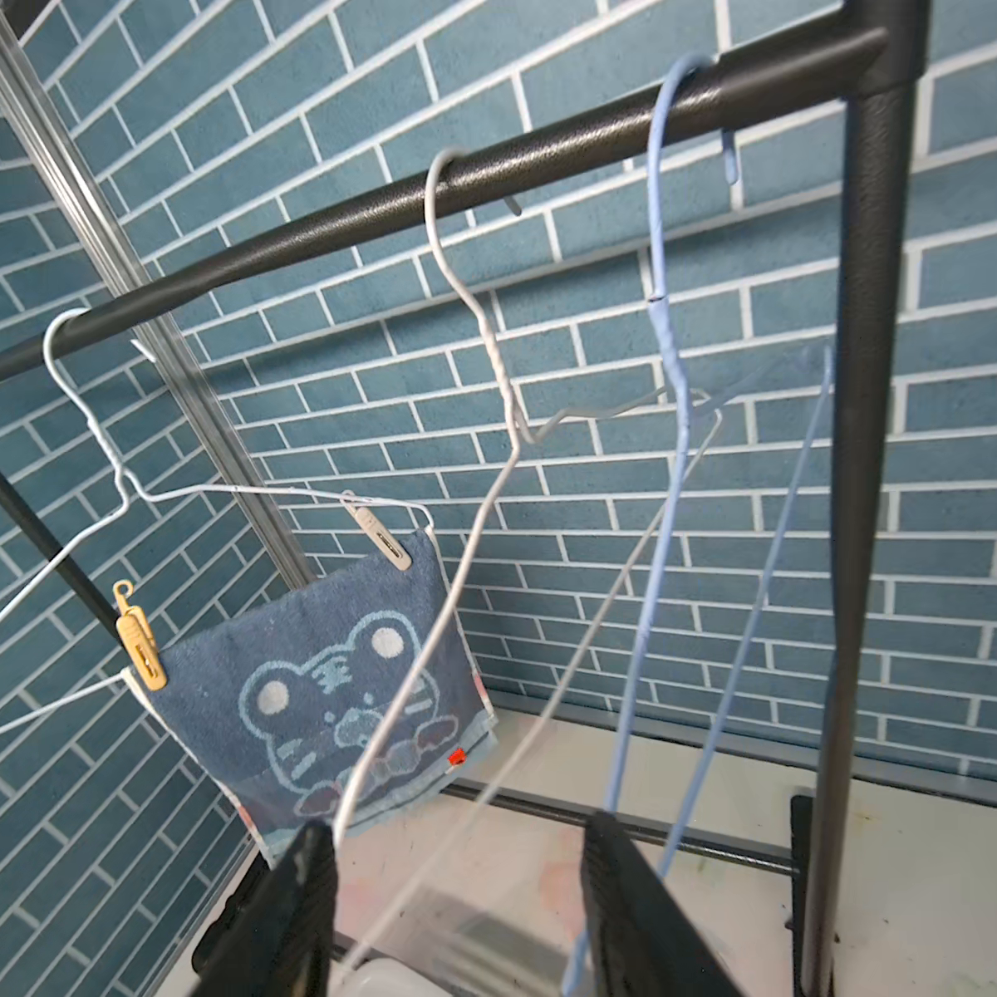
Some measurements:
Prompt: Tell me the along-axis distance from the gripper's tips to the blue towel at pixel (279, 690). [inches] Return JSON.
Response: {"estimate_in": 11}

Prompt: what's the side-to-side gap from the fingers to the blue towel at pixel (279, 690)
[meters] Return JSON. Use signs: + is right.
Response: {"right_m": -0.14}

